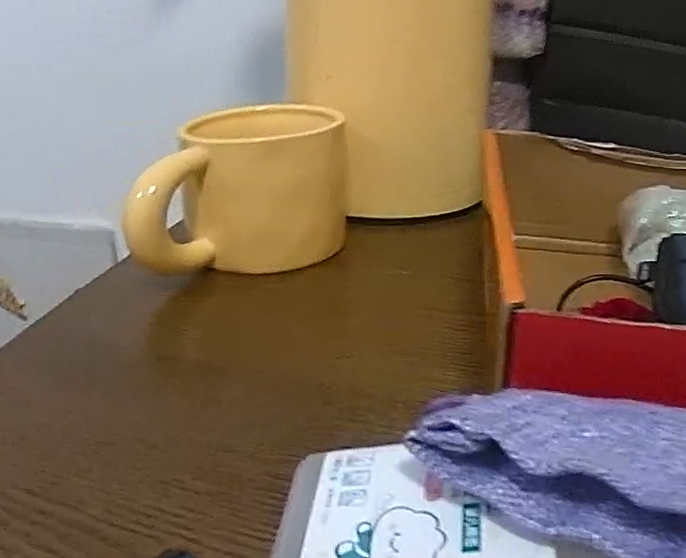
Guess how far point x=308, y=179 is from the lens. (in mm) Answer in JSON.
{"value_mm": 370}
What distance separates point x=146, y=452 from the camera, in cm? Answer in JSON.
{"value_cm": 24.6}
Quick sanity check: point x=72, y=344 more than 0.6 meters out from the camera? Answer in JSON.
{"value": false}
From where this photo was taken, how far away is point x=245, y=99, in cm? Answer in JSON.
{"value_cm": 77.2}
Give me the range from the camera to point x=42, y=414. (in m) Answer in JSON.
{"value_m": 0.270}
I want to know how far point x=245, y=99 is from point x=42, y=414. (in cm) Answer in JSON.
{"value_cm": 56.5}
